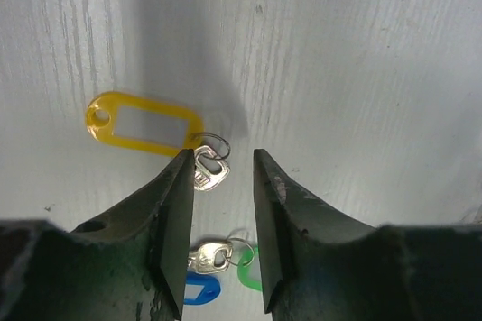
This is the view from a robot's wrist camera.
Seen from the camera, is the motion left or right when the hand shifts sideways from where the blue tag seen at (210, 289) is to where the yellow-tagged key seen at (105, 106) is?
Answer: left
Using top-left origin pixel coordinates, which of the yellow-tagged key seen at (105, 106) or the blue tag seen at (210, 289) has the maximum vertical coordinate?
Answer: the blue tag
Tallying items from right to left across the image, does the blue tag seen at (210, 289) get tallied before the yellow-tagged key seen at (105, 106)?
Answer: yes
